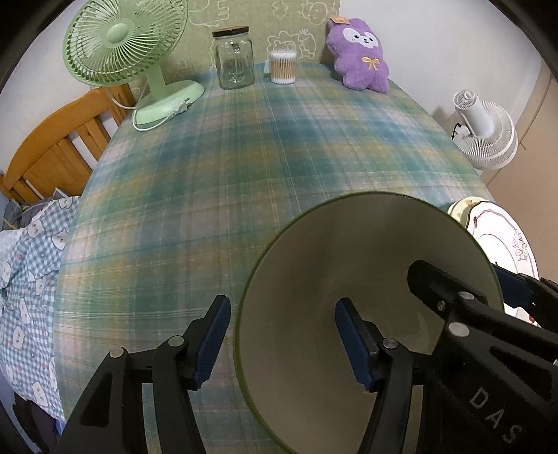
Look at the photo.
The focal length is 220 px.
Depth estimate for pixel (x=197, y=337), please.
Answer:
In this image, the depth of pixel (x=197, y=337) is roughly 0.076 metres.
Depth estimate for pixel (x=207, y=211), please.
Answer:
In this image, the depth of pixel (x=207, y=211) is roughly 0.212 metres.
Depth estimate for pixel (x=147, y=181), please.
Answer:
In this image, the depth of pixel (x=147, y=181) is roughly 0.236 metres.
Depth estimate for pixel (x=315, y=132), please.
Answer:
In this image, the depth of pixel (x=315, y=132) is roughly 0.272 metres.
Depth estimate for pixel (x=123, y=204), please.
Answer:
In this image, the depth of pixel (x=123, y=204) is roughly 0.220 metres.
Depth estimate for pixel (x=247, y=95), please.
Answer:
In this image, the depth of pixel (x=247, y=95) is roughly 0.333 metres.
